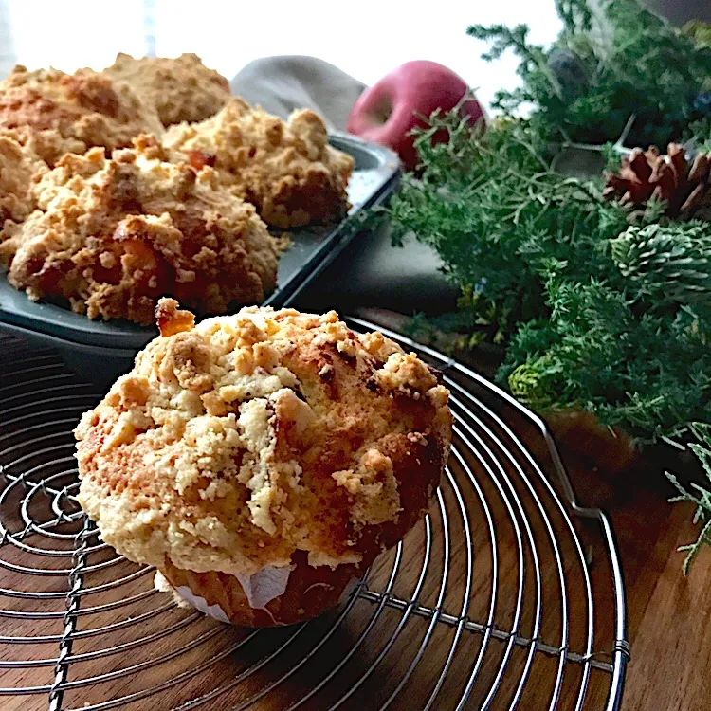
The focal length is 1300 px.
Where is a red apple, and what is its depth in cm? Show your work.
Pixel: (406, 104)
Opposite edges: (349, 132), (465, 82)
Size in the image = sqrt((465 - 349)**2 + (132 - 82)**2) = 126 px
Actual size ~ 7.6 cm
Distance = focal length * actual size / size in the image = 1300 * 7.6 / 126 = 78.4 cm
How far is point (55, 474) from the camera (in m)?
0.499
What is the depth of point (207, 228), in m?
0.526
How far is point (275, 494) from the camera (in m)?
0.408
